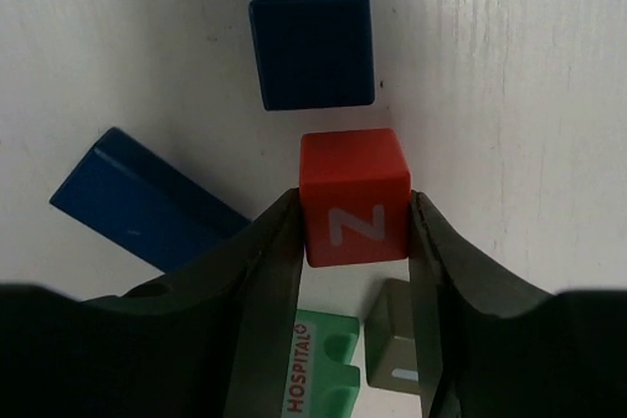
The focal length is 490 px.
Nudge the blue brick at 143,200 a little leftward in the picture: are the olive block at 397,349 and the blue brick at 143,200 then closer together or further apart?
further apart
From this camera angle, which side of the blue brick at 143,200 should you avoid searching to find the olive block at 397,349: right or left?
left
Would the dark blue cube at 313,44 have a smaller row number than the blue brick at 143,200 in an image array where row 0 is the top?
yes
